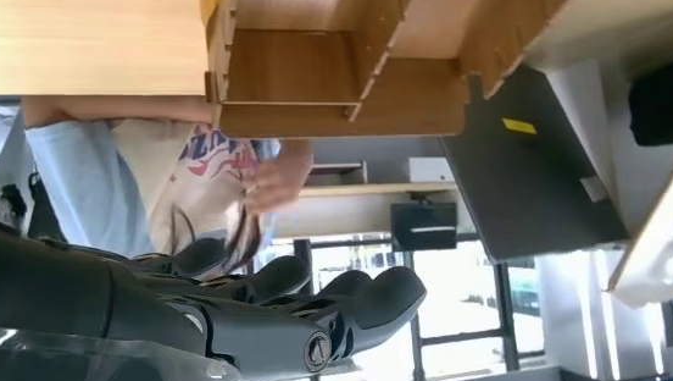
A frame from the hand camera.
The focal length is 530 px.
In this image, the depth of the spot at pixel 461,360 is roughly 214.7in.
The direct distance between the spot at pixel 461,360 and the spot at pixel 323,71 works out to 217.6in.
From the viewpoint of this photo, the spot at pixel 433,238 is 122.0in away.
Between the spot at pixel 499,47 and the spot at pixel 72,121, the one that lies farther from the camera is the spot at pixel 72,121.
